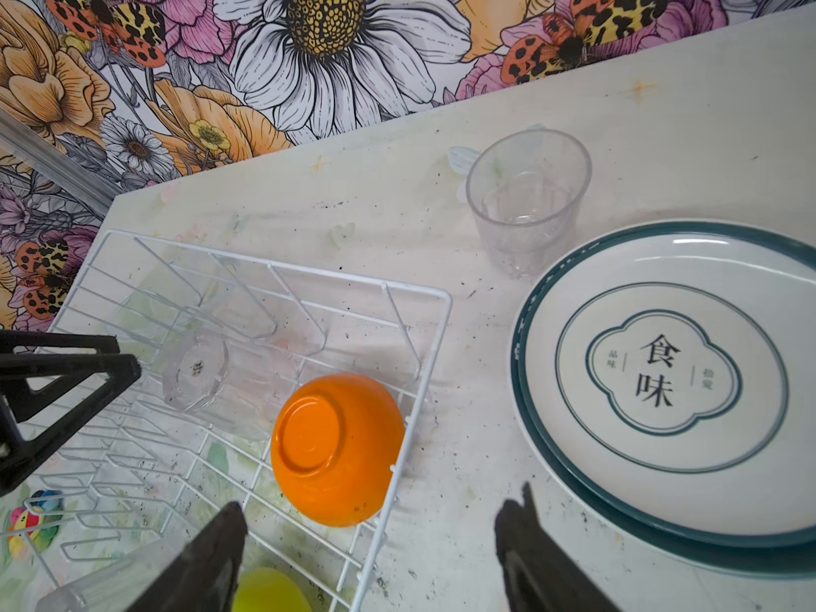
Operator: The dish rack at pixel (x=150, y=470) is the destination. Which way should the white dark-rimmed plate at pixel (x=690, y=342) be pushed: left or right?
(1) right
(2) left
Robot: 2
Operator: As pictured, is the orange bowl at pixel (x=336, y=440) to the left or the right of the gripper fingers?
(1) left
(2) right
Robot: 1
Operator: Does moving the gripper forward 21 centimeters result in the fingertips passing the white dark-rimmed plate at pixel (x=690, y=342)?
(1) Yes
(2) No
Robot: 1
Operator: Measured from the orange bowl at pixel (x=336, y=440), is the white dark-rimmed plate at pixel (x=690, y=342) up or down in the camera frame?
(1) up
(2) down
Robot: 1
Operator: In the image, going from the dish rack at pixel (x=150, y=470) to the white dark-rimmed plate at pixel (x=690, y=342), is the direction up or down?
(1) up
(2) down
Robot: 1
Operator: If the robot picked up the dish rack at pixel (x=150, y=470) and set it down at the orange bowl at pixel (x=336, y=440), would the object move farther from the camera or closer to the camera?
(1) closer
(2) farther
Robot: 1
